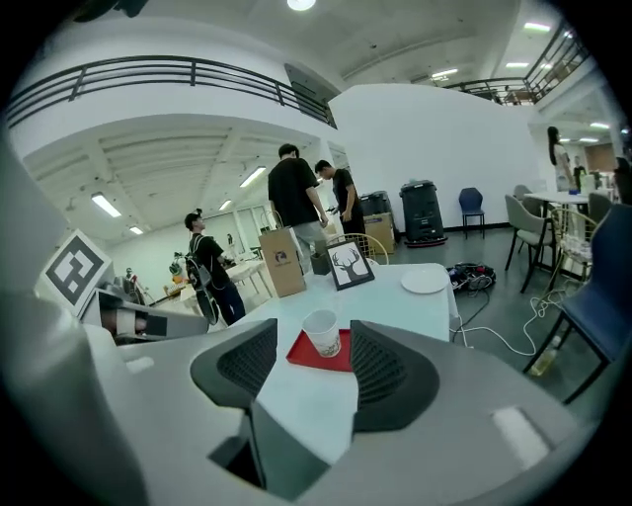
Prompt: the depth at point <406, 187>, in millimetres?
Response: 2040 millimetres

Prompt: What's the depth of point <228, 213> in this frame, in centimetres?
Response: 493.3 centimetres

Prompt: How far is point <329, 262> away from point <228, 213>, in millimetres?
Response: 5545 millimetres

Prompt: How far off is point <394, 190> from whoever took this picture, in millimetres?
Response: 2586 millimetres

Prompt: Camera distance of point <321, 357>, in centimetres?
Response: 28.0 centimetres

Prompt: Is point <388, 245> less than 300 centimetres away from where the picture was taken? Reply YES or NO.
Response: YES

